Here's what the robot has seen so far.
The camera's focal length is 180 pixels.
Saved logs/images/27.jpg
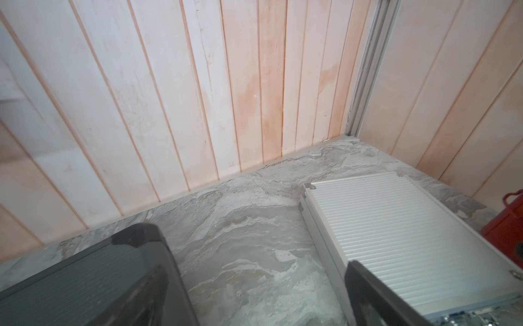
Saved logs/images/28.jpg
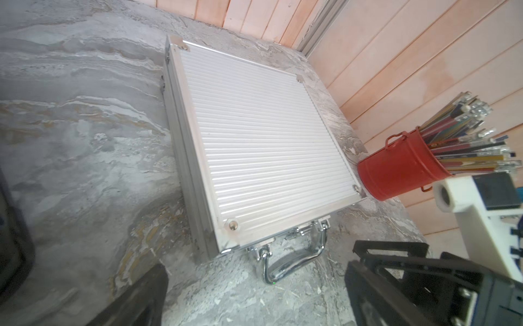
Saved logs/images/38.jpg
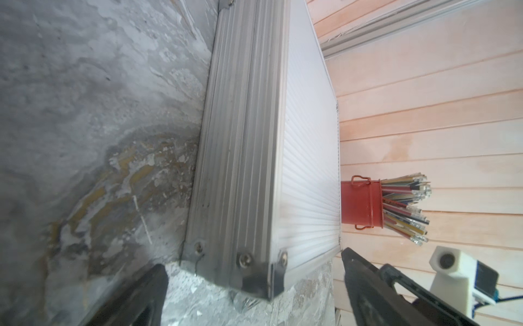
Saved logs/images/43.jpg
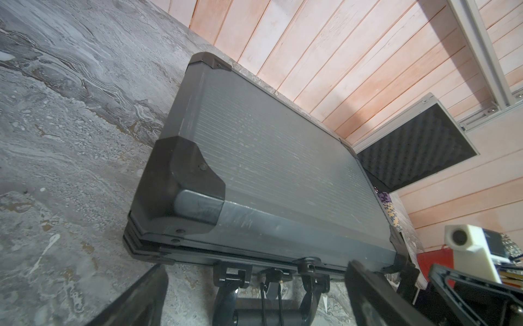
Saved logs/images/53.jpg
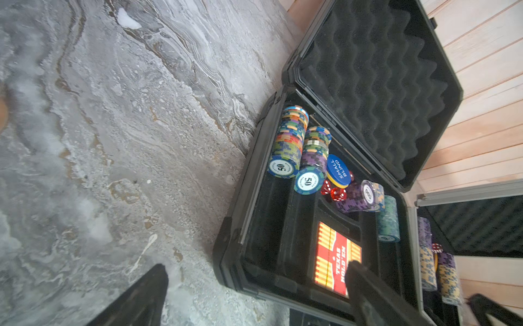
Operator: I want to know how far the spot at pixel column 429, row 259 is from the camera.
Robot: 34.8 cm.
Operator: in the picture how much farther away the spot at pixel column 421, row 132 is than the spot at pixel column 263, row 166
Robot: 18.7 cm.
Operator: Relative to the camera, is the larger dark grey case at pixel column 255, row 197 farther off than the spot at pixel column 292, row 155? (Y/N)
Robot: N.
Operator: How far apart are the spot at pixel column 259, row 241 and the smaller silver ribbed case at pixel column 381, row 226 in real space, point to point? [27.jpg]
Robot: 19.1 cm.
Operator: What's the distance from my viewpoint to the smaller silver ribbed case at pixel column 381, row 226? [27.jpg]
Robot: 26.4 cm.
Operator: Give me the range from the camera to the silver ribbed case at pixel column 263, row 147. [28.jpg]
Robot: 18.0 cm.
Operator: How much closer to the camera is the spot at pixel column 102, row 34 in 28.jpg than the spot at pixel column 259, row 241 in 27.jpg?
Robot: 10.0 cm.
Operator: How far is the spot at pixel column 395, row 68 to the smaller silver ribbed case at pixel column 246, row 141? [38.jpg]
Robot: 57.4 cm.
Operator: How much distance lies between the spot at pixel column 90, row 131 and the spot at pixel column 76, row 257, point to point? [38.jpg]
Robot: 5.0 cm.
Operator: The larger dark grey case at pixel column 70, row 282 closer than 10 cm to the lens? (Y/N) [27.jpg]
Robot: N.
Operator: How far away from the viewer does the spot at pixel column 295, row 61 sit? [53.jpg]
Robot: 22.6 cm.
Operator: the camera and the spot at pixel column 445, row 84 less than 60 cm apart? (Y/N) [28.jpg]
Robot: Y.
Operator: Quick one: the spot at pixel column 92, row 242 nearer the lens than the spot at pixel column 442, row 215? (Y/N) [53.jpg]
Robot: Y.
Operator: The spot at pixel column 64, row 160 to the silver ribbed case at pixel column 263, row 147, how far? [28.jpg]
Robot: 16.6 cm.
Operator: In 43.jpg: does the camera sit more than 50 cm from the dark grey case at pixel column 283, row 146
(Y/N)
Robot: N.
